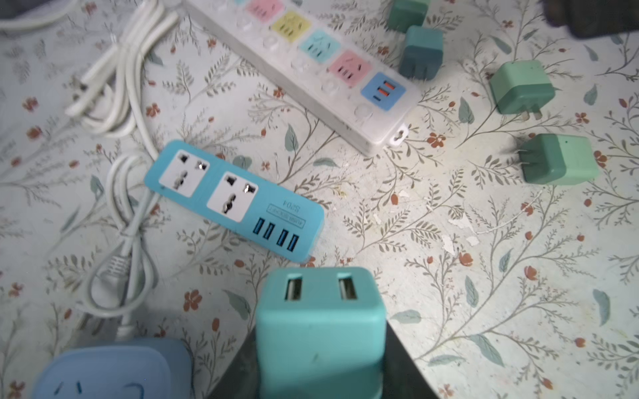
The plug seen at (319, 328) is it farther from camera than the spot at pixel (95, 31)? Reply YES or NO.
NO.
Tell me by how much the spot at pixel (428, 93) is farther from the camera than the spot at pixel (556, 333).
About 0.070 m.
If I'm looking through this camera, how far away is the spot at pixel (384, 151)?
About 0.237 m.
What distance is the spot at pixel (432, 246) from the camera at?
About 0.208 m.
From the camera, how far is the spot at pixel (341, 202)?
About 0.221 m.
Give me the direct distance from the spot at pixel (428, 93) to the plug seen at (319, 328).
About 0.272 m.
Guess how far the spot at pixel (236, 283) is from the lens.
About 0.200 m.
